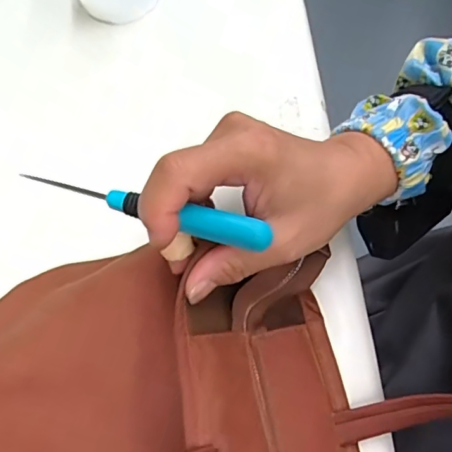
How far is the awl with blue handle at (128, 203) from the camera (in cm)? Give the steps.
Edges: (19, 175), (273, 235)
Actual size ≈ 11.8 cm
Size in the image = √((273 − 19)² + (235 − 175)²) = 261 px
Focal length ≈ 500 px
Depth = focal length × actual size / size in the image = 500 × 11.8 / 261 = 22.6 cm
